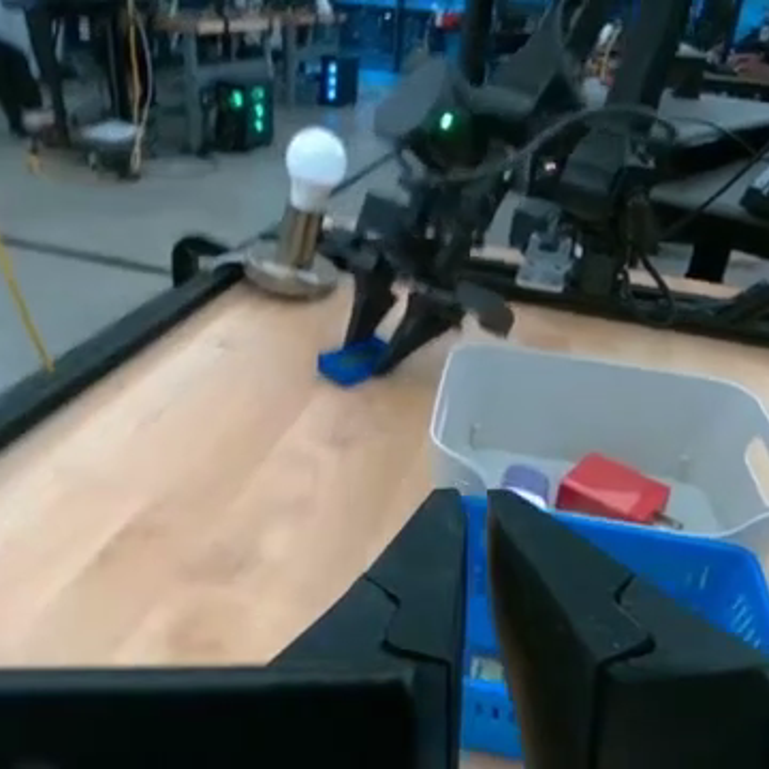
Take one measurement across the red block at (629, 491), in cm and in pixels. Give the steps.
Real size ≈ 6.2 cm
Opposite edges: (564, 478), (667, 499)
Size in pixels = √((667 − 564)² + (499 − 478)²) = 105 px
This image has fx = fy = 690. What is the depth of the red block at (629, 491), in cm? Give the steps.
Depth = focal length × real size ÷ size in pixels = 690 × 6.2 ÷ 105 = 40.7 cm
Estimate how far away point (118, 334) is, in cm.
57.4
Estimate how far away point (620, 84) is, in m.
0.60
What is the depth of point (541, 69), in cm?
54.9
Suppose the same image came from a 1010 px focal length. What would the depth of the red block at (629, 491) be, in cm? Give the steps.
Depth = focal length × real size ÷ size in pixels = 1010 × 6.2 ÷ 105 = 59.6 cm
